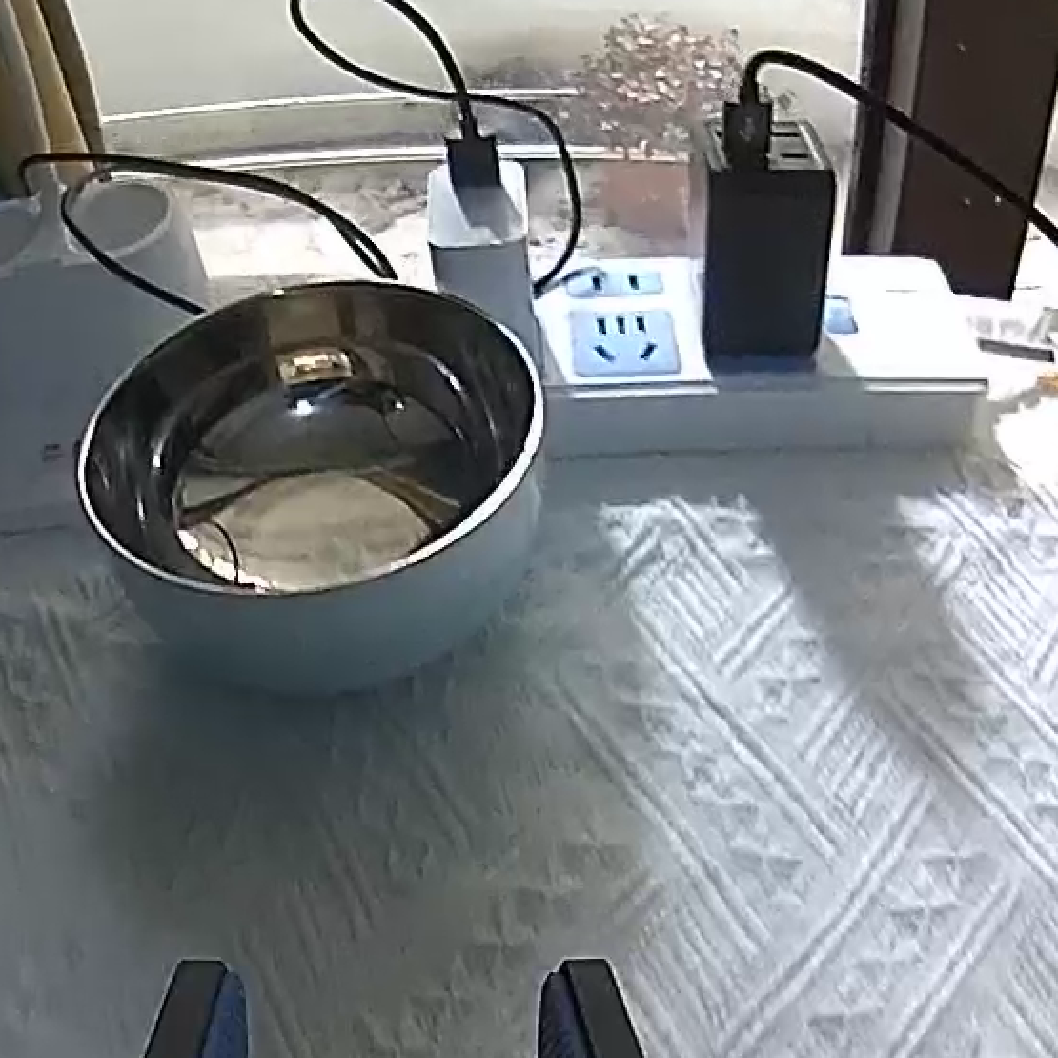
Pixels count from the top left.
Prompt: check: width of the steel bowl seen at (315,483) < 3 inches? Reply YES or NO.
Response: NO.

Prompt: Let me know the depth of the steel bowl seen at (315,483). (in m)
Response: 0.321 meters.

